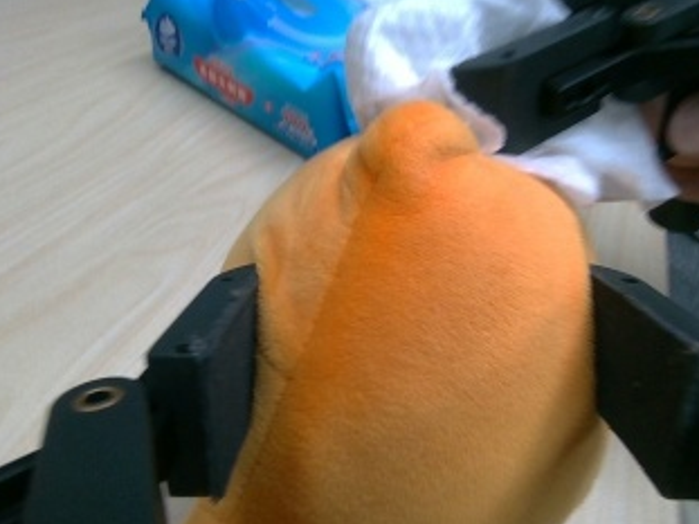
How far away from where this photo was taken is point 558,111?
0.360 ft

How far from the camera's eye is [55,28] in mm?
401

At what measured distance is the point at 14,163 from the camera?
0.273m

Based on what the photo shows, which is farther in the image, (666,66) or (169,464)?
(666,66)

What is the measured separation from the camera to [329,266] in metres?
0.085

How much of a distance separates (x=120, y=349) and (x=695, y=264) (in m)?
1.457

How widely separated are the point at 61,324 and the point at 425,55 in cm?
17.7

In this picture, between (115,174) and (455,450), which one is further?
(115,174)

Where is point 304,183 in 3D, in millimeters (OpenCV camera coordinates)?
(-9, -15, 96)

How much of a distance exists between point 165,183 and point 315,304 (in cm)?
21.9

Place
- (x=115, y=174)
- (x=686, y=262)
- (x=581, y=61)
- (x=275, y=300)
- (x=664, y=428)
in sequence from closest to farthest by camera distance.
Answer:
1. (x=664, y=428)
2. (x=275, y=300)
3. (x=581, y=61)
4. (x=115, y=174)
5. (x=686, y=262)

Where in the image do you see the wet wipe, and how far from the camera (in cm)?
(412,57), 11.2 cm

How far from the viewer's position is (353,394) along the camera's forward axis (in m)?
0.077

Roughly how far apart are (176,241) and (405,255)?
0.178 metres

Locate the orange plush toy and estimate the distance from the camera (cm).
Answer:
(430, 331), 8.9 cm

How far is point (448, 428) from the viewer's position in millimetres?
74

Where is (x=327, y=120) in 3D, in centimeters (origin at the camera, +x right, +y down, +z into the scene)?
(-1.2, -7.9, 27.3)

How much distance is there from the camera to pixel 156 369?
0.213 ft

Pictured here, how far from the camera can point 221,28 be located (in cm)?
30.2
